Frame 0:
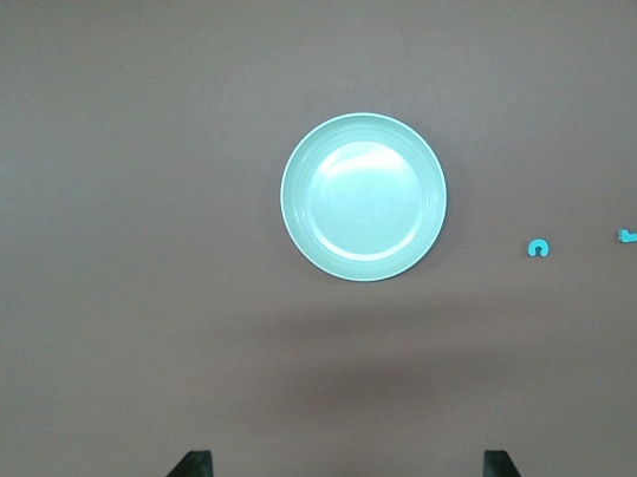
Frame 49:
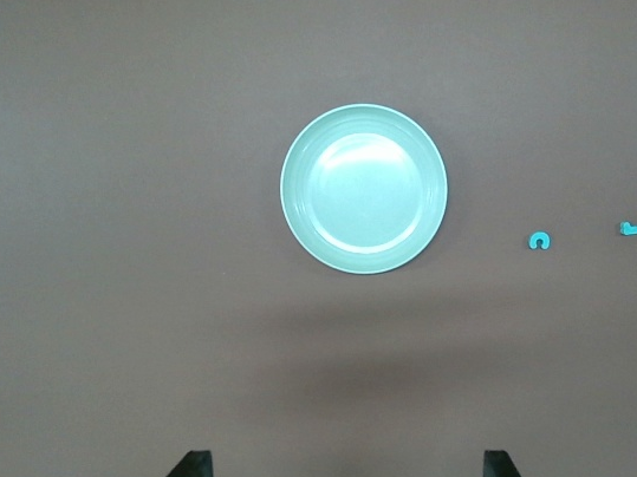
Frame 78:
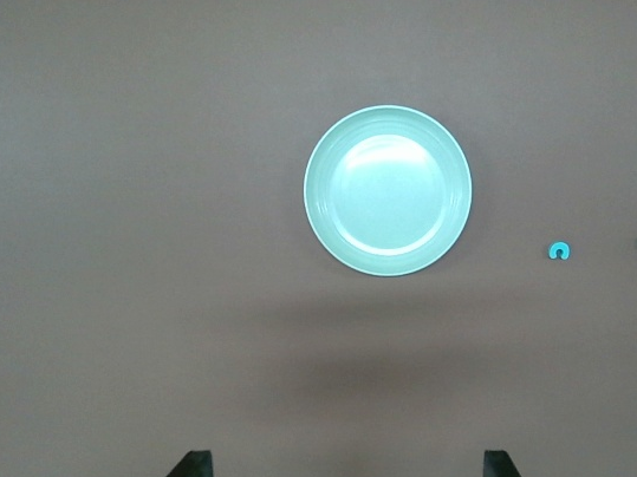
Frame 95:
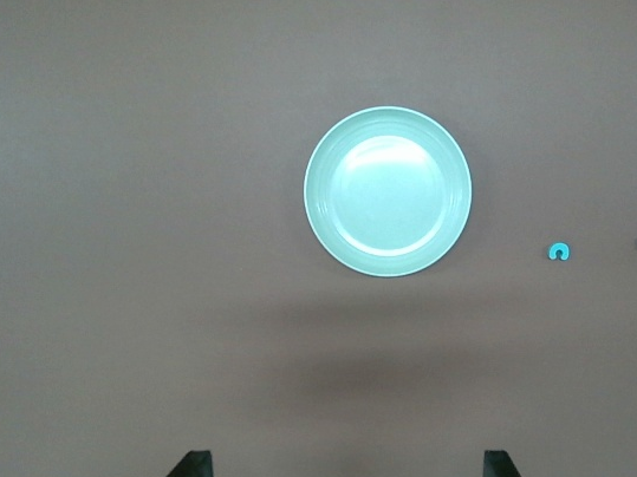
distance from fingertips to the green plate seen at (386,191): 17.0 inches.
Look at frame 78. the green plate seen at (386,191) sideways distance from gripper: 0.8 inches right.
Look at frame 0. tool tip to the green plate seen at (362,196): 17.1 inches.
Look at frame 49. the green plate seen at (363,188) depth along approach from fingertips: 16.1 inches.
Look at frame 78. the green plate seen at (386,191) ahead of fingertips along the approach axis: 16.0 inches.
